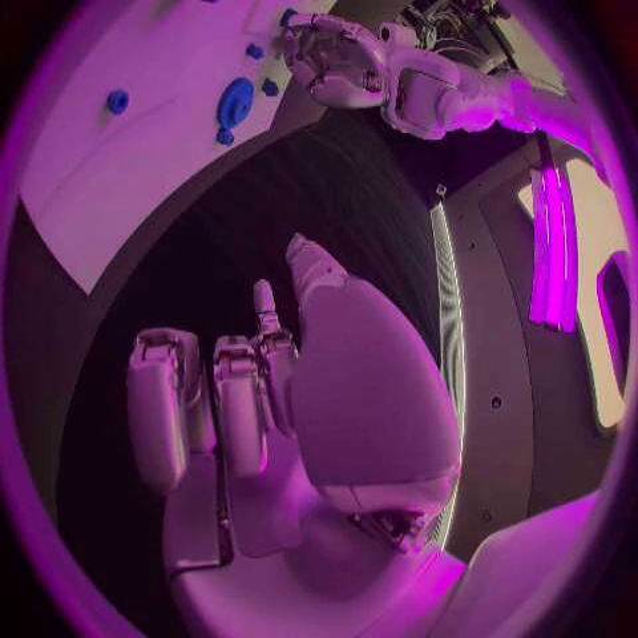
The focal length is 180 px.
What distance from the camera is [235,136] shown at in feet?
0.715

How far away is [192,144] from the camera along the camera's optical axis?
14.8cm

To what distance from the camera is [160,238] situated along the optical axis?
203mm

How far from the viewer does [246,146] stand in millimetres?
300

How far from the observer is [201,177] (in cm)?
22.8

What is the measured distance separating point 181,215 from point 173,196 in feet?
0.153

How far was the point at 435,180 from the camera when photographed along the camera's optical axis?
2059 mm

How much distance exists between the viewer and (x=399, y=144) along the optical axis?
1.905m

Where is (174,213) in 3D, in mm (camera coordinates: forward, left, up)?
(210, 220, 133)

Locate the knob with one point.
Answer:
(234,101)

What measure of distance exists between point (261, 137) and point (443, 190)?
3.037 metres

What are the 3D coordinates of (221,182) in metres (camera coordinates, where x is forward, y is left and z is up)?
(0.287, 0.185, 0.217)

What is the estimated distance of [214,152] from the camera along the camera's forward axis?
200mm
